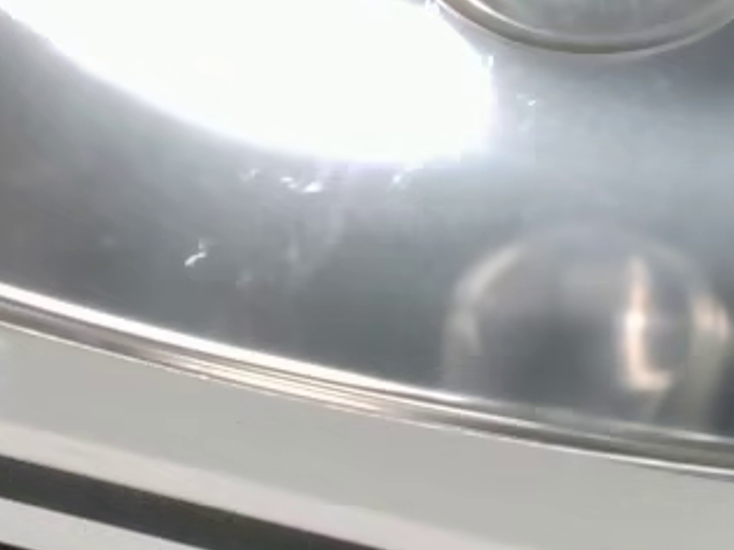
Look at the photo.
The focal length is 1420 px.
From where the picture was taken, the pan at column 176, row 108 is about 23.7 centimeters away.
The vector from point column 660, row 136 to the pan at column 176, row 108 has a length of 7.9 centimeters.
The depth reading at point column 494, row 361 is 20.8 centimeters.
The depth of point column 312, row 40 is 24.2 centimeters.
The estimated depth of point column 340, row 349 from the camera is 21.1 centimeters.
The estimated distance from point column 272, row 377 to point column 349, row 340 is 1.3 centimeters.
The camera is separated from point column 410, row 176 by 22.7 centimeters.
